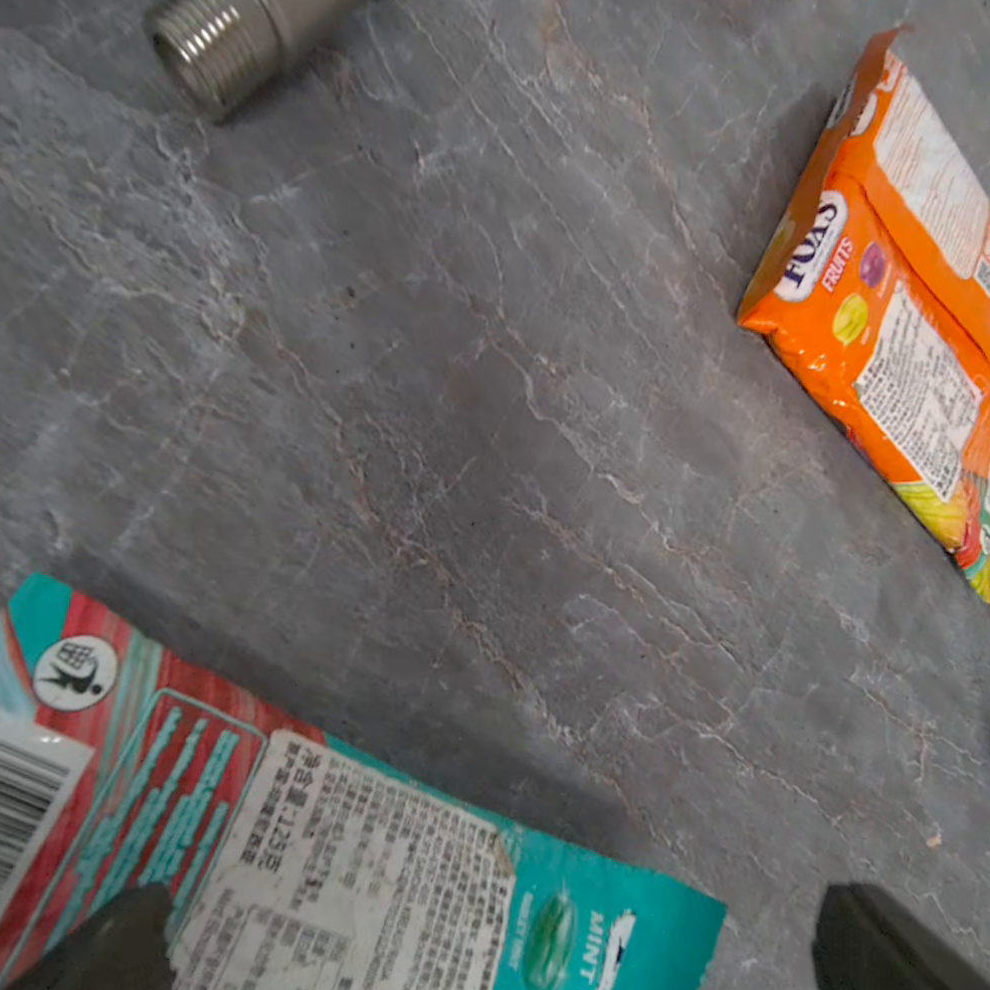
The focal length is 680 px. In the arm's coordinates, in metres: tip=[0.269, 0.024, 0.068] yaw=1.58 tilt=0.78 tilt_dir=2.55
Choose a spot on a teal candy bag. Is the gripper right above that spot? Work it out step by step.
Teal candy bag: at (439, 979)
Spot straight below the gripper: (393, 862)
Error right in the picture ≈ 0.009 m
Error up in the picture ≈ -0.020 m
Picture right, in the arm's axes = (cos(yaw), sin(yaw)) = (cos(1.58), sin(1.58)) = (-0.009, 1.000)
Picture up, in the arm's axes = (-sin(yaw), cos(yaw)) = (-1.000, -0.009)
Move = error right × picture right + error up × picture up = 0.009 × (-0.009, 1.000) + (-0.020) × (-1.000, -0.009) = (0.020, 0.009) m
Goal = tip + move = (0.269, 0.024) + (0.020, 0.009) = (0.289, 0.033) m
Length of the move = √(0.020² + 0.009²) = 0.022 m
Lined up (within 0.02 m)? 0.022 ≥ 0.02, so no
